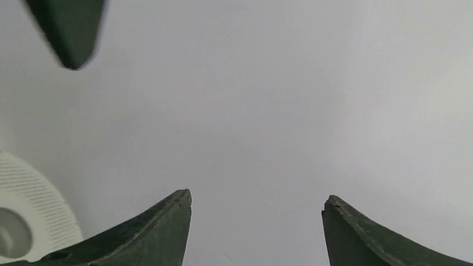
lateral move to align with the white spool at 37,225 (mm; use signs: + is left) = +236
tool tip to the white spool at 37,225 along axis (mm) = 81
